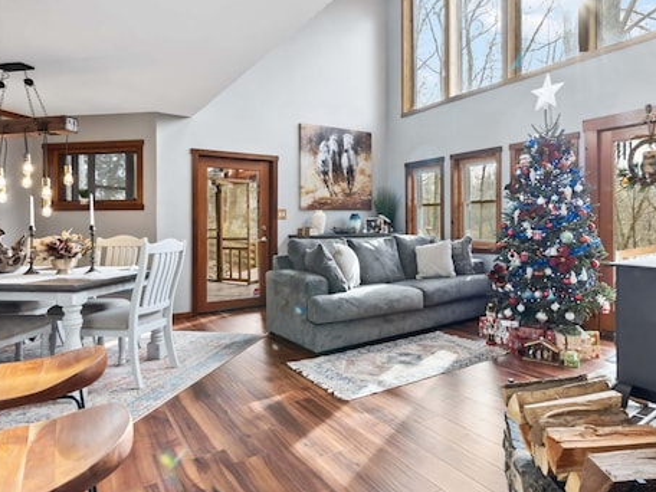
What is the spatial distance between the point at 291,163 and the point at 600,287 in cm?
407

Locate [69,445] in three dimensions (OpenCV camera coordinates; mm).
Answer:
(-576, 449, 1065)

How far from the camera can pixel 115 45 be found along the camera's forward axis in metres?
3.28

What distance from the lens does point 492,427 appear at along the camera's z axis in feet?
7.51

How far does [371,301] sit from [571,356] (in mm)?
1622

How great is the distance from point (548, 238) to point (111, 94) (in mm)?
4280

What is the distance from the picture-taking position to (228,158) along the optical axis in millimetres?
5777

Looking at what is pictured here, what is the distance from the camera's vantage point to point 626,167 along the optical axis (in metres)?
3.83

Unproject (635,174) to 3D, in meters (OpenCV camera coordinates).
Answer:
(2.73, -0.63, 3.73)

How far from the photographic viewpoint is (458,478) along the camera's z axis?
6.08 ft

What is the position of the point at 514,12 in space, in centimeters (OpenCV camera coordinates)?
(217, -272, 501)

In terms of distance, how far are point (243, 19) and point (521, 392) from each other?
105 inches

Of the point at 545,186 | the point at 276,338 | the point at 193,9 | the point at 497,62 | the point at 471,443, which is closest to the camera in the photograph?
the point at 471,443

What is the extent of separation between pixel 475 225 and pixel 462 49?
93.2 inches

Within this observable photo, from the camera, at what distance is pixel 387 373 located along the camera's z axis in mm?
3170

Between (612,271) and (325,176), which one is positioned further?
(325,176)

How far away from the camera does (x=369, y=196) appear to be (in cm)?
681

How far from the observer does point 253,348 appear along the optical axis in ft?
13.1

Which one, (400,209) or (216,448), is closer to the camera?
(216,448)

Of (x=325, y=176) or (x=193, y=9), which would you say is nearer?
(x=193, y=9)

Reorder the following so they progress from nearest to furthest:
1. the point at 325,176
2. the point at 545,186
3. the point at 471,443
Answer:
the point at 471,443 < the point at 545,186 < the point at 325,176

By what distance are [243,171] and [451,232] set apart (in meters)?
2.85

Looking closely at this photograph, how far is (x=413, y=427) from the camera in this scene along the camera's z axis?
2328 millimetres
